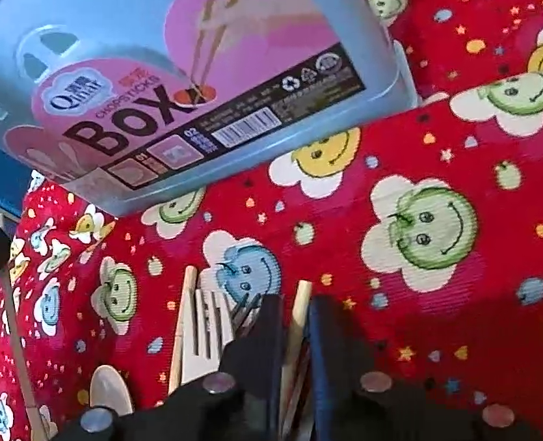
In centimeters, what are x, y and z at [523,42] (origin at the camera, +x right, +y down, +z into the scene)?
(10.4, -7.4, 13.0)

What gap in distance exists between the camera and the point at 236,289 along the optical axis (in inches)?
6.22

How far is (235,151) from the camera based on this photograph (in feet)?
0.54

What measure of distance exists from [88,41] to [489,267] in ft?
0.47

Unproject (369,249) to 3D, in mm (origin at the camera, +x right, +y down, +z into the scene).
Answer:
(32, 10, 129)

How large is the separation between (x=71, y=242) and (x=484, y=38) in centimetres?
29.2

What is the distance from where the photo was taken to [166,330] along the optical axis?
166 millimetres

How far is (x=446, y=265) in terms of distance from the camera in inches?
4.43

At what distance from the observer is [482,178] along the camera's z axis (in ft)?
0.36

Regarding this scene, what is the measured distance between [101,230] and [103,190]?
0.05m

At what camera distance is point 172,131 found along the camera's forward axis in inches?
5.99

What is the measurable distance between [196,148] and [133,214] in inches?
2.66

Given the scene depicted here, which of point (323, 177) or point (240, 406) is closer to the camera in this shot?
point (240, 406)

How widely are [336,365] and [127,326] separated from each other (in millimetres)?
127

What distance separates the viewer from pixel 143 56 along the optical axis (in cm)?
11.8

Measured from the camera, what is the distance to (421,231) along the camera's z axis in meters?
0.12

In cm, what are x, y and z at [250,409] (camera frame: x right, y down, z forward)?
(-0.5, 3.9, 7.6)

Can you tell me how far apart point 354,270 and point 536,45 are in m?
0.12

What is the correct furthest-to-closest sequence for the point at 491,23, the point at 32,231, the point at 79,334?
the point at 32,231, the point at 79,334, the point at 491,23

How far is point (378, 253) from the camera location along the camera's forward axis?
0.13m

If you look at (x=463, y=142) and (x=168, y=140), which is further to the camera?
(x=168, y=140)

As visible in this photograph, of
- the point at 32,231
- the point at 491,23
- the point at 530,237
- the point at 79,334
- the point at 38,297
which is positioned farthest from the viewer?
the point at 32,231

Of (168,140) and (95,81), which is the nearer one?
(95,81)
